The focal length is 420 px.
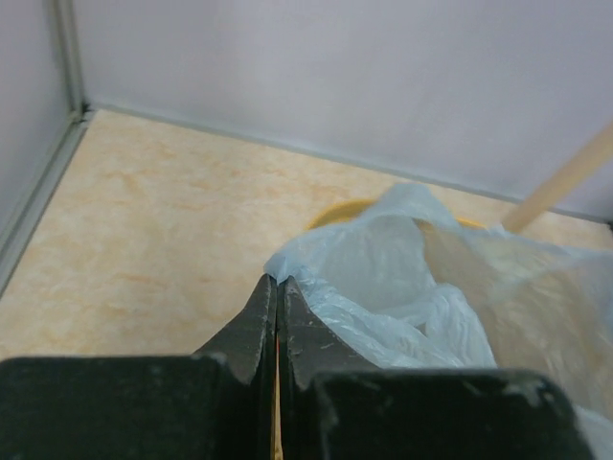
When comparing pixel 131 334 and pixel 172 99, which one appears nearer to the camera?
pixel 131 334

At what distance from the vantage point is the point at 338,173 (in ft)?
2.630

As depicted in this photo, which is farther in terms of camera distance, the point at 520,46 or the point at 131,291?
the point at 520,46

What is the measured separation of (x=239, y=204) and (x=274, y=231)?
7.4 cm

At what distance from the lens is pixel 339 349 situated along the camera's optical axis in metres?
0.083

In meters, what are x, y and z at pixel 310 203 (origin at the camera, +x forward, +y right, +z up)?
(0.732, 0.007, 0.046)

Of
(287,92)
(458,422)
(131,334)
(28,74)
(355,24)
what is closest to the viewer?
(458,422)

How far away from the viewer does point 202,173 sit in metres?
0.697

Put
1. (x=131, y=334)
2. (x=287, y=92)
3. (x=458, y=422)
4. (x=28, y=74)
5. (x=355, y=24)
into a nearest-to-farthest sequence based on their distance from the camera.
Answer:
(x=458, y=422) → (x=131, y=334) → (x=28, y=74) → (x=355, y=24) → (x=287, y=92)

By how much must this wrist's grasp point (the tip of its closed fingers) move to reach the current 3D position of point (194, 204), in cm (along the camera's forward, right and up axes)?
(50.6, -16.9, 6.0)

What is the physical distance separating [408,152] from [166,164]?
1.556ft

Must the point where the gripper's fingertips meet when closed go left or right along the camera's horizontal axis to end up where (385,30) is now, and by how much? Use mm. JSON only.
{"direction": "right", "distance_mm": 133}

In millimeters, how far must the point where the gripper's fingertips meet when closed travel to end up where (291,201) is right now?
578

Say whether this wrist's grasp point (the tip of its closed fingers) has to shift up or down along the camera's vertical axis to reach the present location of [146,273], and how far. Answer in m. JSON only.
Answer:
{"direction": "down", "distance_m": 0.041}

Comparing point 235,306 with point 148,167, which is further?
point 148,167

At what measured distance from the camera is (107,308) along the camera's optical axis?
20.24 inches

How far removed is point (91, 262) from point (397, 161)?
606 mm

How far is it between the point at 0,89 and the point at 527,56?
0.784 m

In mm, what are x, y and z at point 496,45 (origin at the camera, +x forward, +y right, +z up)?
(679, 304, 296)

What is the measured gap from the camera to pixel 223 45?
0.667 m

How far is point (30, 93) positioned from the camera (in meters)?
0.579

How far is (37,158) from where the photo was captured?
640 millimetres

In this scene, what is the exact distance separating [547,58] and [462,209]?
295 mm

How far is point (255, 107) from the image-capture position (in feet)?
2.489

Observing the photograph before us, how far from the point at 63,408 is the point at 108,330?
53.4 centimetres

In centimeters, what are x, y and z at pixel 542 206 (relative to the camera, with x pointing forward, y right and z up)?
(42.0, 23.2, 2.3)

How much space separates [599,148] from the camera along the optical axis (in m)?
0.368
